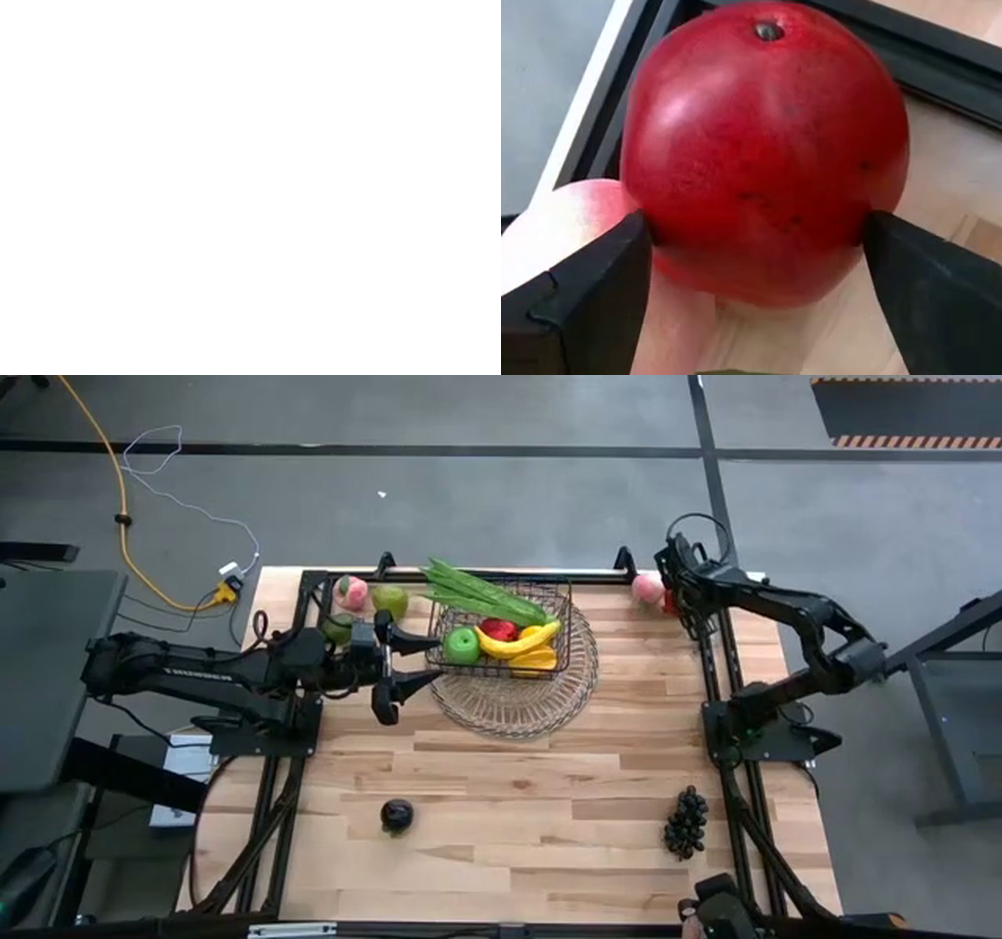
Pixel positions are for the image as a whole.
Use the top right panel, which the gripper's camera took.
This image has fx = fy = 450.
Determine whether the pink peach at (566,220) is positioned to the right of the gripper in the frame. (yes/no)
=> No
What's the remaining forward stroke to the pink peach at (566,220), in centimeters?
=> 1.1
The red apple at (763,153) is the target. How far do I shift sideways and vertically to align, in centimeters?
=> 0.3 to the left, 2.4 up
